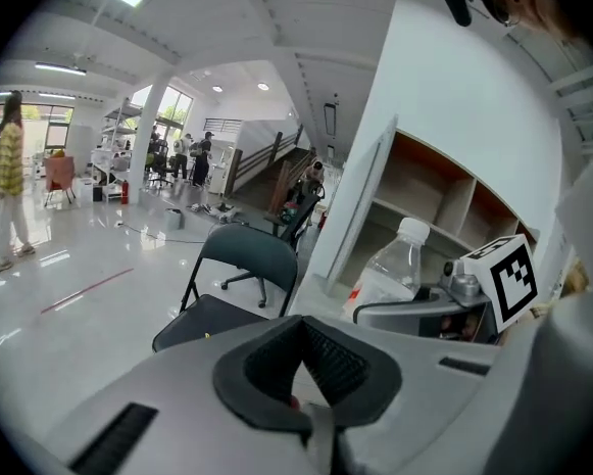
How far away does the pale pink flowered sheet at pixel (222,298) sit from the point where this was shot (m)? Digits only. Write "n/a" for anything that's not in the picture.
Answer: n/a
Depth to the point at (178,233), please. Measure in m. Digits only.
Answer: 1.873
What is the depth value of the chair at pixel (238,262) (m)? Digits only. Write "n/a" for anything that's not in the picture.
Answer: 0.631
